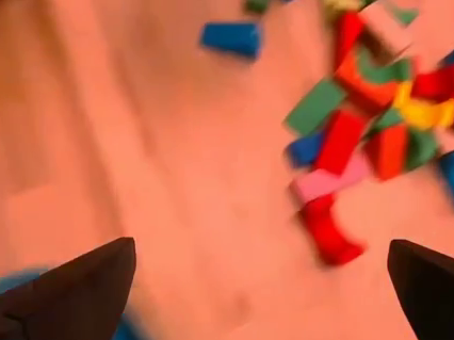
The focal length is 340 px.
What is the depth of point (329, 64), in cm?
37.8
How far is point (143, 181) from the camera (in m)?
0.317
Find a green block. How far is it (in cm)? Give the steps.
Location: (323, 99)
Edge pixels: (294, 128), (337, 85)
Apparent size = √((337 − 294)² + (128 − 85)²) = 61 px
True size ≈ 6.1 cm
Depth = focal length × true size ÷ apparent size = 340 × 6.1 ÷ 61 = 34.0 cm
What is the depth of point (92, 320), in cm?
8.0
